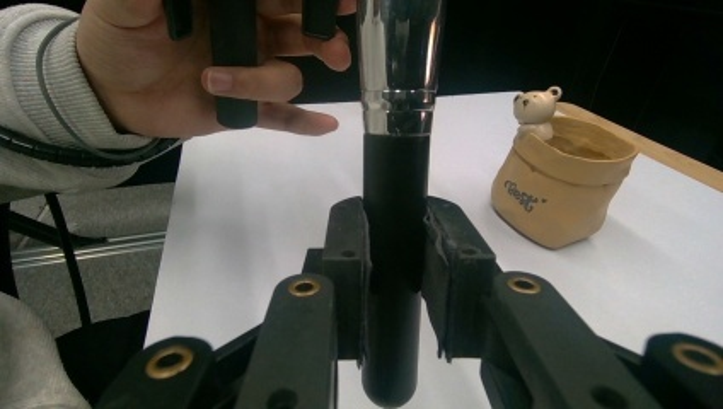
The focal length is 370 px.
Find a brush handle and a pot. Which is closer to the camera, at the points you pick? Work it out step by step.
Brush handle: pixel (393, 256), depth ≈ 9.0 cm
Pot: pixel (556, 181), depth ≈ 25.1 cm
Compare the depths: 9.0 < 25.1
Closer to the camera: brush handle
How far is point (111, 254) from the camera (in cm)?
119.8
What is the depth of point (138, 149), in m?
0.230
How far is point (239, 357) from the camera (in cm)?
6.2
